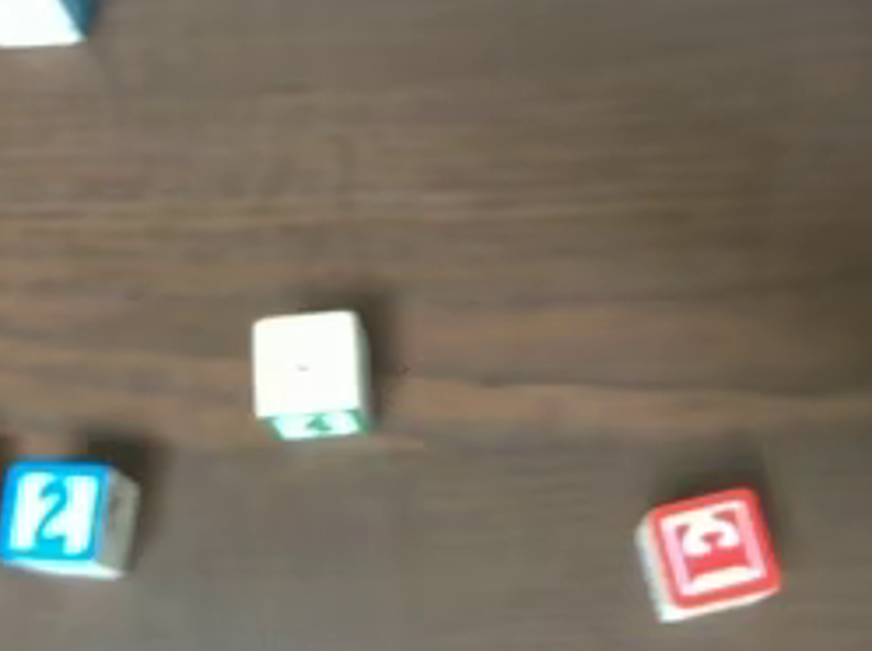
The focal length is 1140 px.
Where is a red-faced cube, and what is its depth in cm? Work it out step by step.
Pixel: (709, 547)
Edges: (644, 569), (770, 538)
Size in pixels = √((770 − 644)² + (569 − 538)²) = 130 px
True size ≈ 3.5 cm
Distance from the camera = focal length × true size ÷ size in pixels = 1140 × 3.5 ÷ 130 = 30.7 cm
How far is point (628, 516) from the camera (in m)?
0.348
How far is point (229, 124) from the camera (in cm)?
39.0
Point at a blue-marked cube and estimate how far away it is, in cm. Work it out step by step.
Pixel: (68, 498)
Edges: (68, 463), (68, 575)
Size in pixels = 575 − 463 = 112 px
True size ≈ 3.3 cm
Distance from the camera = focal length × true size ÷ size in pixels = 1140 × 3.3 ÷ 112 = 33.6 cm
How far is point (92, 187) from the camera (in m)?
0.389
